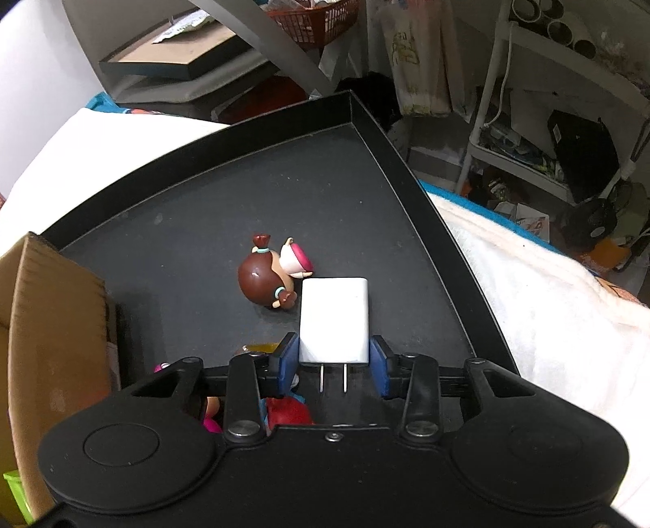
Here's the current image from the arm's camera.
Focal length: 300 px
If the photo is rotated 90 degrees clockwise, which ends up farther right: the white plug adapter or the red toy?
the white plug adapter

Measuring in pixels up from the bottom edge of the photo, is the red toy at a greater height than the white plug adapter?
no

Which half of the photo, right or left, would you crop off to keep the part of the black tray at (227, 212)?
right

